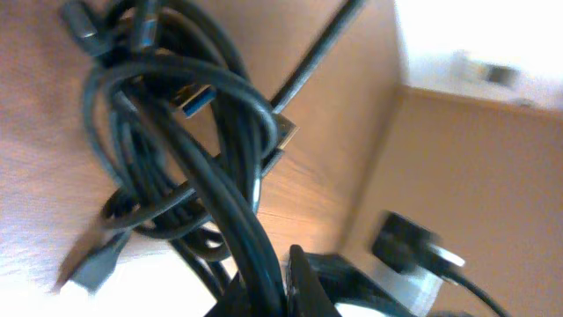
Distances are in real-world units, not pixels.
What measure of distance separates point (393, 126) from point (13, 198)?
920 millimetres

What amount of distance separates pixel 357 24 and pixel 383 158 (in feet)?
1.781

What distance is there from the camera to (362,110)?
0.604 meters

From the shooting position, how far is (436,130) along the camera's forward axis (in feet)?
2.828

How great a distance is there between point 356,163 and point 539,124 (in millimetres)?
532

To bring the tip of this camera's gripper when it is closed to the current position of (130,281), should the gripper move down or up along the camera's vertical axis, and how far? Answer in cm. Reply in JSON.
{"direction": "down", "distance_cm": 6.7}

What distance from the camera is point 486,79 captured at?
2.372 feet

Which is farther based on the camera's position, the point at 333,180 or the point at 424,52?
the point at 424,52

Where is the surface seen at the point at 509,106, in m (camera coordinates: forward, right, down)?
(0.791, 0.637, -0.148)

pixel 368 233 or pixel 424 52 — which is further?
pixel 368 233

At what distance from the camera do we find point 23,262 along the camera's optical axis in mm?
164

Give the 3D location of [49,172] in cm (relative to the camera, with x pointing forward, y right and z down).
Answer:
(16.0, -13.2, 0.7)

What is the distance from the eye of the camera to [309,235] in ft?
1.864

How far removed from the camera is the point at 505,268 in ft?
2.348

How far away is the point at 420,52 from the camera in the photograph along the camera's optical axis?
2.374ft

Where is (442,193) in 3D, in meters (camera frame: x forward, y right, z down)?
(0.815, 0.459, 0.098)

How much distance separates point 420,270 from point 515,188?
727 mm

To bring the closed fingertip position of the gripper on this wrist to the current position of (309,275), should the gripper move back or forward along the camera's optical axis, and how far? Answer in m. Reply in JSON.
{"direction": "back", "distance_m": 0.023}

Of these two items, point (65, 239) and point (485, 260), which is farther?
point (485, 260)

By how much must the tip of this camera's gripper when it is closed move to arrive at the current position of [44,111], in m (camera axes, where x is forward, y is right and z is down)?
(0.055, -0.125, -0.059)

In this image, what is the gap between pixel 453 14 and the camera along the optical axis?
0.567 m

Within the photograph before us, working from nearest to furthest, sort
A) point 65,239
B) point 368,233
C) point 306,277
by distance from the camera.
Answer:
point 306,277 < point 65,239 < point 368,233

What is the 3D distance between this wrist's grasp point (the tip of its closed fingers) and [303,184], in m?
0.372

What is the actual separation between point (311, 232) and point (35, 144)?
1.625ft

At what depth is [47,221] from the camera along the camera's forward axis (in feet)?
0.548

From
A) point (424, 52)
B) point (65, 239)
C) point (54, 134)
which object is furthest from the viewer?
point (424, 52)

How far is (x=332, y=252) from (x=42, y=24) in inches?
29.84
